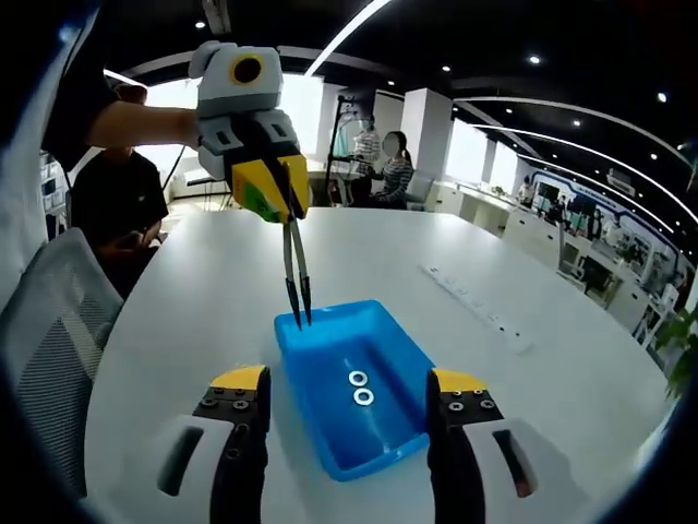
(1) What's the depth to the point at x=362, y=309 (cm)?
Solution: about 26.2 cm
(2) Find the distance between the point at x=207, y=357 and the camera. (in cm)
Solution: about 21.0 cm
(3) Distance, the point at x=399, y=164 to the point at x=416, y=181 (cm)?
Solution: about 41.7 cm
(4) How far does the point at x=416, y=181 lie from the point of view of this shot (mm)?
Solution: about 2264 mm
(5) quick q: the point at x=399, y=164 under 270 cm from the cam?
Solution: yes
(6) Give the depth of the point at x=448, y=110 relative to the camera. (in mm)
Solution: about 3389 mm
